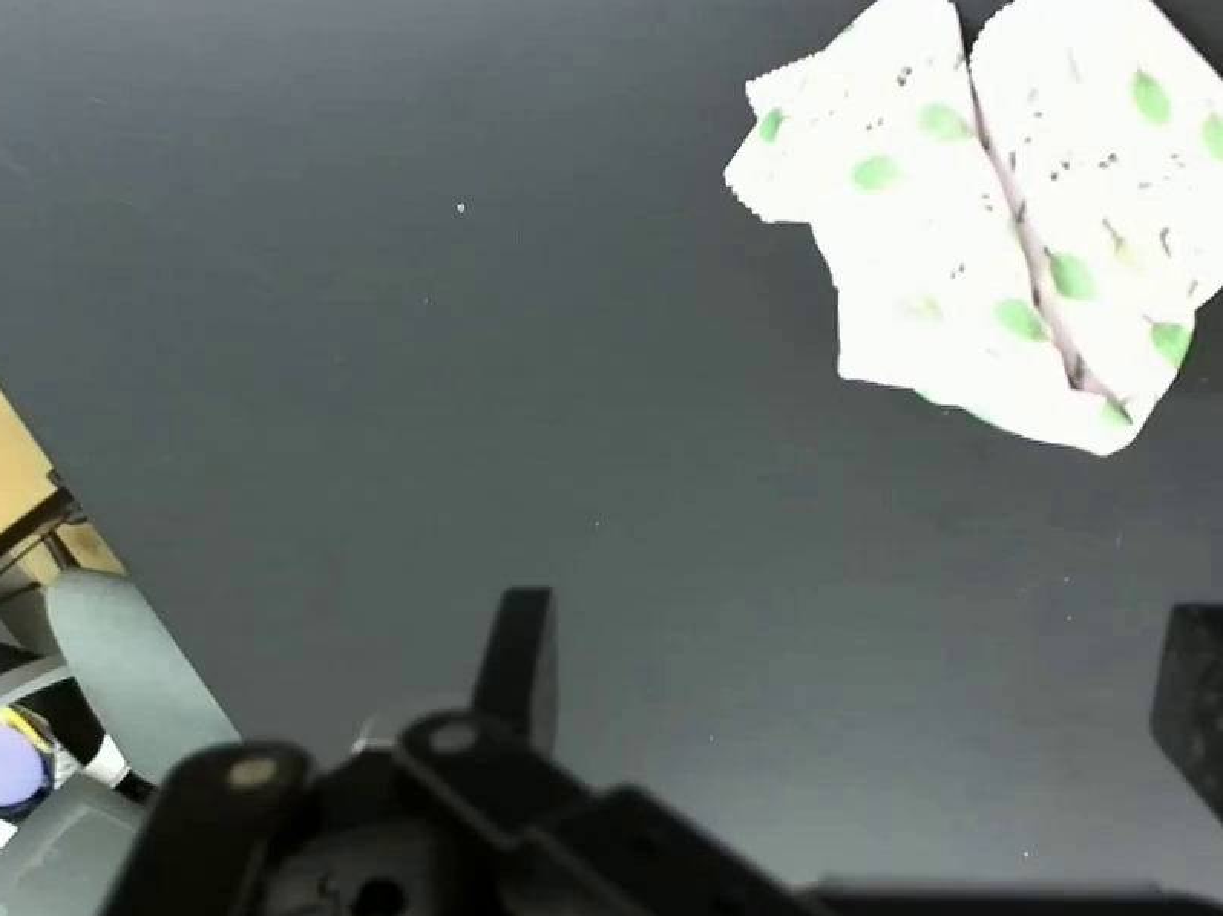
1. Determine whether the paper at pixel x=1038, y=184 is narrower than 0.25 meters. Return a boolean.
true
